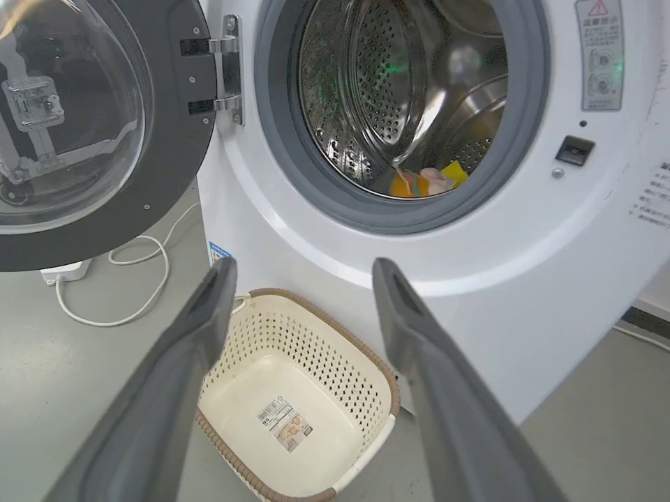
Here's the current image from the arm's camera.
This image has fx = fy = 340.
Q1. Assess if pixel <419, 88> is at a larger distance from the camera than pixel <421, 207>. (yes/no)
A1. yes

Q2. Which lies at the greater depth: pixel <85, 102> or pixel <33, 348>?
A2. pixel <33, 348>

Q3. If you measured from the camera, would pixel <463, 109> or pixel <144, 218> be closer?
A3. pixel <144, 218>

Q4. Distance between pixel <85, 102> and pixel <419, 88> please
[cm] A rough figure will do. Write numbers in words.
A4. sixty centimetres

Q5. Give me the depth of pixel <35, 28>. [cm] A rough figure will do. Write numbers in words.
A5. twenty-seven centimetres

